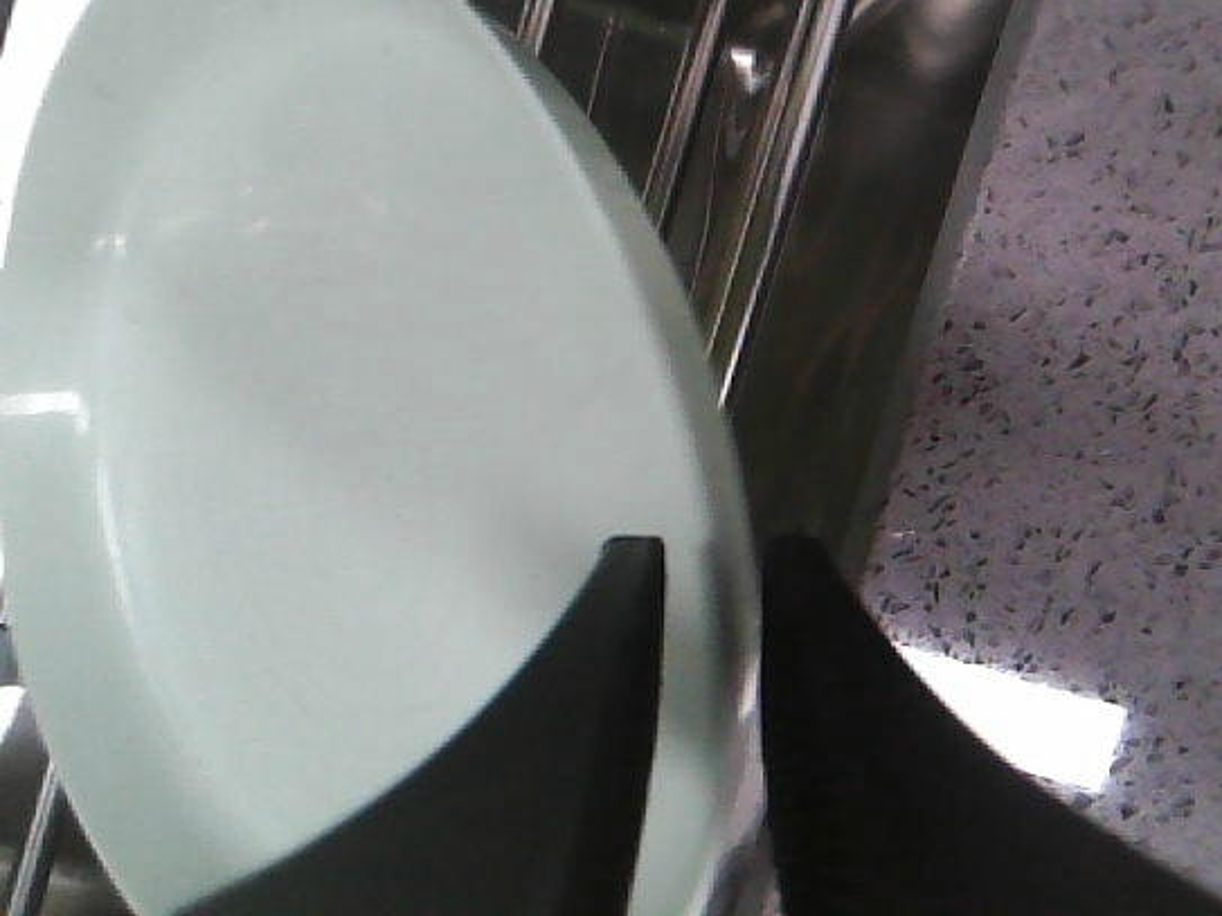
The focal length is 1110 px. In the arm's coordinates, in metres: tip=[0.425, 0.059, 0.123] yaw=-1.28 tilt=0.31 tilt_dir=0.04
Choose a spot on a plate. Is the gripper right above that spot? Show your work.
Plate: pixel (352, 365)
Where the gripper would land: (720, 621)
Gap right in the picture ≈ -0.048 m
Gap up in the picture ≈ 0.023 m
Picture right, in the arm's axes = (cos(yaw), sin(yaw)) = (cos(-1.28), sin(-1.28)) = (0.287, -0.958)
Picture up, in the arm's axes = (-sin(yaw), cos(yaw)) = (0.958, 0.287)
Move = gap right × picture right + gap up × picture up = -0.048 × (0.287, -0.958) + 0.023 × (0.958, 0.287) = (0.008, 0.053) m
Goal = tip + move = (0.425, 0.059) + (0.008, 0.053) = (0.433, 0.112) m
Distance to move = √(0.008² + 0.053²) = 0.054 m
Lined up (within 0.02 m)? 0.054 ≥ 0.02, so no
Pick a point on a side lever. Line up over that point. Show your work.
Side lever: pixel (518, 824)
Where the gripper would land: (720, 621)
Gap right in the picture ≈ -0.017 m
Gap up in the picture ≈ 0.005 m, ignoring height (the point only appears below the landing spot because of the viewpoint)
Picture right, in the arm's axes = (cos(yaw), sin(yaw)) = (cos(-1.28), sin(-1.28)) = (0.287, -0.958)
Picture up, in the arm's axes = (-sin(yaw), cos(yaw)) = (0.958, 0.287)
Move = gap right × picture right + gap up × picture up = -0.017 × (0.287, -0.958) + 0.005 × (0.958, 0.287) = (0.000, 0.018) m
Goal = tip + move = (0.425, 0.059) + (0.000, 0.018) = (0.425, 0.077) m
Distance to move = √(0.000² + 0.018²) = 0.018 m
Lined up already (within 0.02 m)? 0.018 < 0.02, so yes
